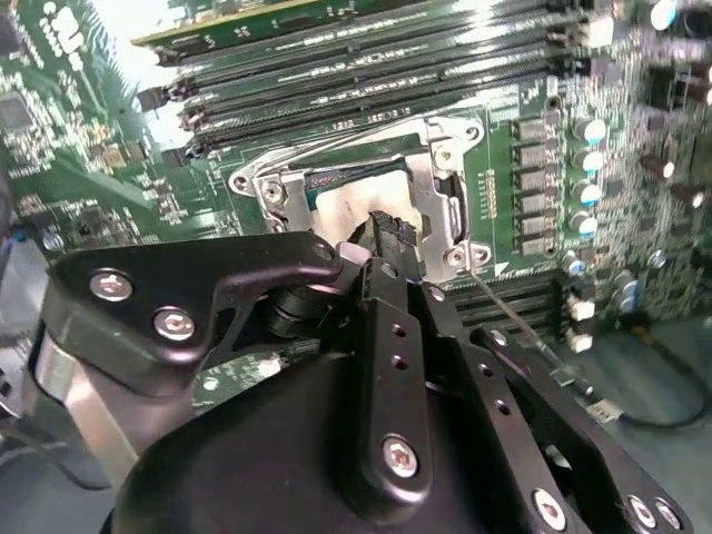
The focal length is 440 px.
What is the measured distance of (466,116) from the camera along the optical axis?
169mm

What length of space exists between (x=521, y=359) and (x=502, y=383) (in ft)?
0.07

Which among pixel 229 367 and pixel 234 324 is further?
pixel 229 367

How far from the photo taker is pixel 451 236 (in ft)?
0.60

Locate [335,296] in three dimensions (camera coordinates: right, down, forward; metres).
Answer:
(-0.005, 0.008, 0.110)

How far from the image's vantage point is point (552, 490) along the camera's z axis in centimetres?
6.9

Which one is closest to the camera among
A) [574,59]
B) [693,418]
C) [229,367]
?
[574,59]

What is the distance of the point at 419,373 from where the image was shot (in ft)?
0.27

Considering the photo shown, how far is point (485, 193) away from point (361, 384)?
134mm

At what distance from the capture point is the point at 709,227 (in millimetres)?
198

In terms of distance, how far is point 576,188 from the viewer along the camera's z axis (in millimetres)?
182

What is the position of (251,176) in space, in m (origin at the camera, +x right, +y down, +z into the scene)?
(-0.041, -0.035, 0.176)

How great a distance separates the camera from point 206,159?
173 mm

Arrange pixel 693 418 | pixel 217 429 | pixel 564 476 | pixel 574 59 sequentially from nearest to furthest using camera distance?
pixel 217 429 → pixel 564 476 → pixel 574 59 → pixel 693 418

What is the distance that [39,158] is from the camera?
17.1cm

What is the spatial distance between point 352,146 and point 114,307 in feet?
0.41

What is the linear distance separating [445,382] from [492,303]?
0.411ft

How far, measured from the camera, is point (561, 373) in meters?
0.21

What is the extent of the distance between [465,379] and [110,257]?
0.07 m

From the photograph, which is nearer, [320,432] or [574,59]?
[320,432]

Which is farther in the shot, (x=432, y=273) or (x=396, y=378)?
(x=432, y=273)

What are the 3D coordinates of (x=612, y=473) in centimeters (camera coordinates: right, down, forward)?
(4.9, 4.0, 8.3)

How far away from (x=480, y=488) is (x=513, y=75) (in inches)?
5.66
